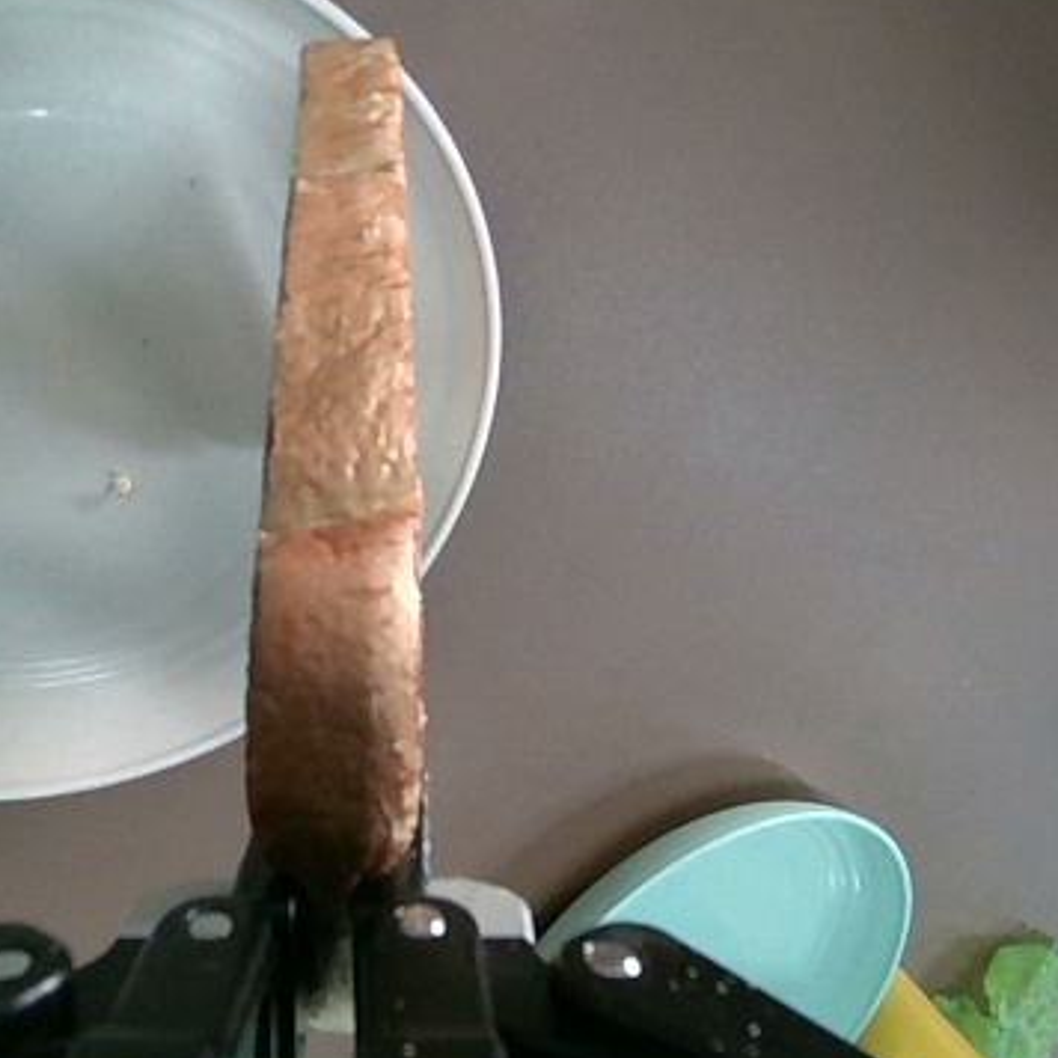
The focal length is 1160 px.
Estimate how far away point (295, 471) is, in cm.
13.3
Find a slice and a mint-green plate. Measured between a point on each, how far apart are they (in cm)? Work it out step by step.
Slice: pixel (334, 685), depth ≈ 12.1 cm
Mint-green plate: pixel (792, 893), depth ≈ 47.3 cm
Offset in the image plane ≈ 23.9 cm
Depth offset = 47.3 - 12.1 = 35.2 cm
Straight-line distance = sqrt(offset in the image plane^2 + depth offset^2) = sqrt(23.9^2 + 35.2^2) = 42.5 cm
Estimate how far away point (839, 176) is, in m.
0.34
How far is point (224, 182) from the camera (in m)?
0.26
